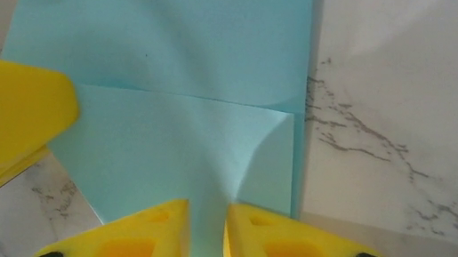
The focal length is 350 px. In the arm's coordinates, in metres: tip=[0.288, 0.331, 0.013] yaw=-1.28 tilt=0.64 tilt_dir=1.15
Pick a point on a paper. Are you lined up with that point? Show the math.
Paper: at (141, 149)
Spot straight below the gripper: (214, 217)
Gap right in the picture ≈ -0.024 m
Gap up in the picture ≈ 0.017 m
Picture right, in the arm's axes = (cos(yaw), sin(yaw)) = (cos(-1.28), sin(-1.28)) = (0.287, -0.958)
Picture up, in the arm's axes = (-sin(yaw), cos(yaw)) = (0.958, 0.287)
Move = gap right × picture right + gap up × picture up = -0.024 × (0.287, -0.958) + 0.017 × (0.958, 0.287) = (0.009, 0.028) m
New position = tip + move = (0.288, 0.331) + (0.009, 0.028) = (0.297, 0.359) m
Distance to move = √(0.009² + 0.028²) = 0.029 m
Lined up (within 0.02 m)? 0.029 ≥ 0.02, so no
